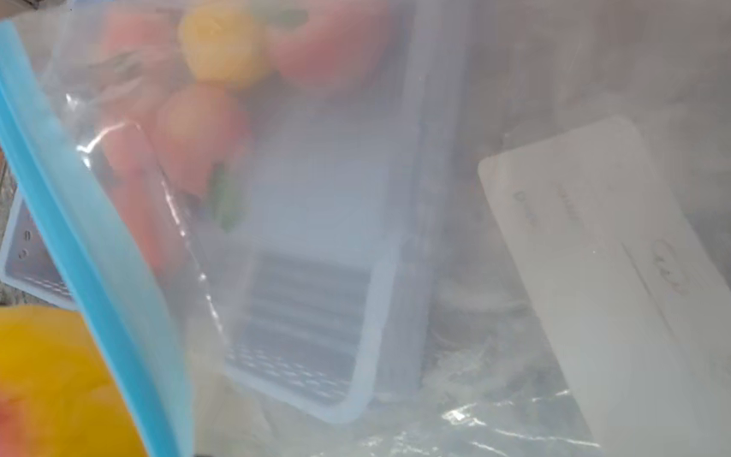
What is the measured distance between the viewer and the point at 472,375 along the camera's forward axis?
311 mm

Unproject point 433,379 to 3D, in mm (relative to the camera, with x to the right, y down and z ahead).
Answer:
(29, 69, 319)

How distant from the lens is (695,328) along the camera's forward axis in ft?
0.920

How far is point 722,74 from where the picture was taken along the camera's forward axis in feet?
0.985

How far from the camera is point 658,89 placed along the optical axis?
31.0cm

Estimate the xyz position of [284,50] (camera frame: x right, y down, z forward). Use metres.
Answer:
(-0.051, -0.105, 0.355)

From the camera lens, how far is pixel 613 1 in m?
0.326

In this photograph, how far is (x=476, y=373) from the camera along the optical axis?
311 mm

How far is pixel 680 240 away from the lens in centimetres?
29.3

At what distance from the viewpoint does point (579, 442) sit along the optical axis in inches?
11.36

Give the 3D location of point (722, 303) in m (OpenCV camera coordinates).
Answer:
(0.132, 0.025, 0.283)

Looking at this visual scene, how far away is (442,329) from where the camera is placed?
0.318 m
